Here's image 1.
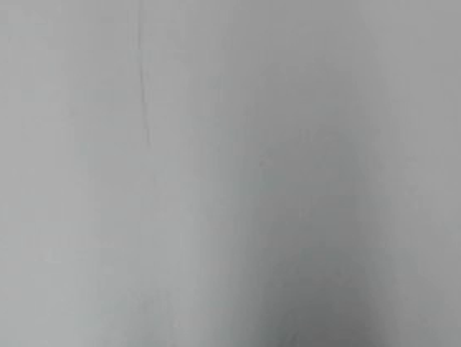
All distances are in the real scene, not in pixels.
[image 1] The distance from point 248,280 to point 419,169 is 8.2 cm.
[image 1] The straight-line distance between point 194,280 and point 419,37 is 13.6 cm.
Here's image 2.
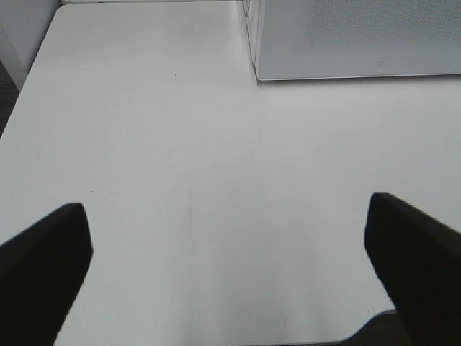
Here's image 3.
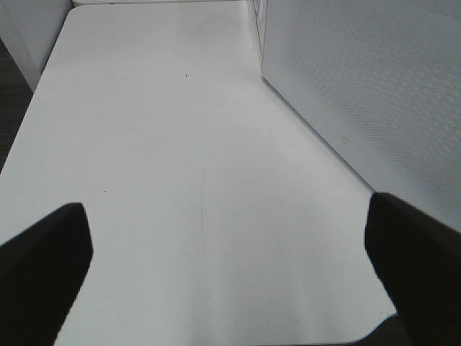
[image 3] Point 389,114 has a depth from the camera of 34.5 cm.
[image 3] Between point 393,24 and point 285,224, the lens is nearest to point 393,24.
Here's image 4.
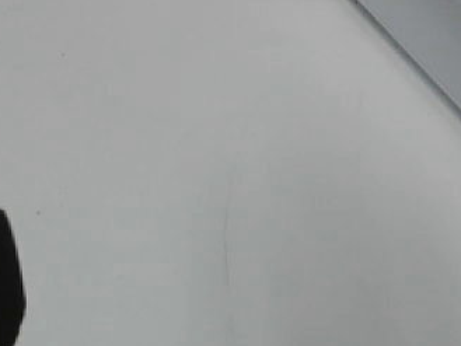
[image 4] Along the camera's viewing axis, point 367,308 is 39.7 cm out.
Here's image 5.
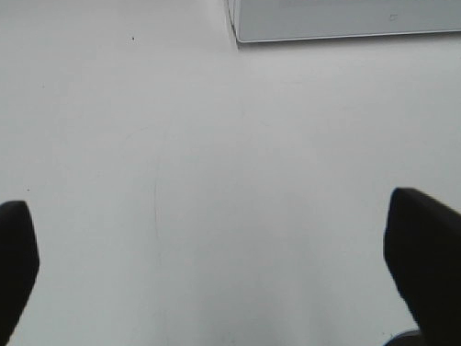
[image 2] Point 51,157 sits 45.4 cm from the camera.
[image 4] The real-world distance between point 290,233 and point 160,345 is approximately 10.0 cm.
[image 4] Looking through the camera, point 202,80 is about 50.8 cm away.
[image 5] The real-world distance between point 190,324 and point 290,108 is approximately 24.7 cm.
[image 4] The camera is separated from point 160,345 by 39.7 cm.
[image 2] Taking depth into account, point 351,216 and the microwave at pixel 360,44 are 24.2 cm apart.
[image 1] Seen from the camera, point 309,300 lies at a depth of 31.7 cm.
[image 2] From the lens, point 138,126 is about 48.9 cm away.
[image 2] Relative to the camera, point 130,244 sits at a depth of 38.0 cm.
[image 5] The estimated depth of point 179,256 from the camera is 39.0 cm.
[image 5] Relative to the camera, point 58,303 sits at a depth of 36.4 cm.
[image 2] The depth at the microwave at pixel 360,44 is 49.1 cm.
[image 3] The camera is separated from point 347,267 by 36.8 cm.
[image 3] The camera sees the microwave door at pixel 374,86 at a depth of 34.8 cm.
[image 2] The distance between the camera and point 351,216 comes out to 40.5 cm.
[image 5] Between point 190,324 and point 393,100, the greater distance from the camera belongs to point 393,100.
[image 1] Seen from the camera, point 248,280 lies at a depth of 31.8 cm.
